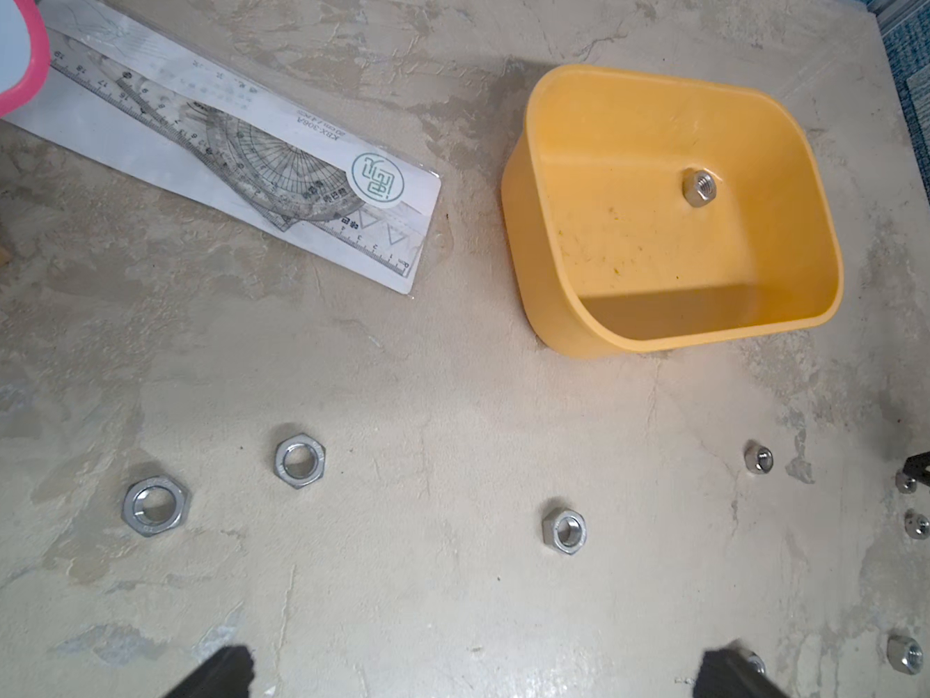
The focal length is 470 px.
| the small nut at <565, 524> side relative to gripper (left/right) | right |
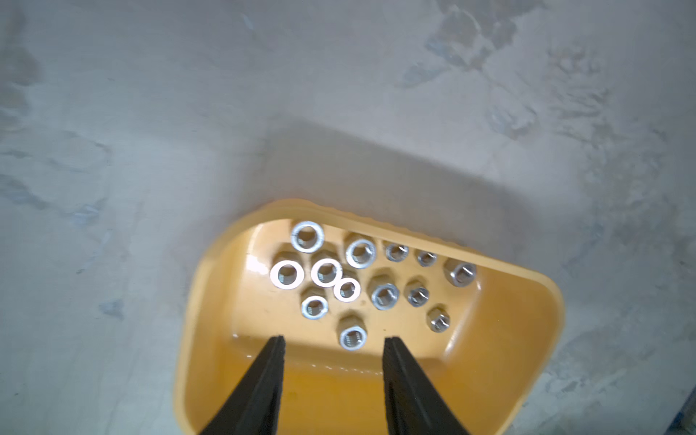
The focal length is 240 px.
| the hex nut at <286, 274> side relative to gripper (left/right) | left |
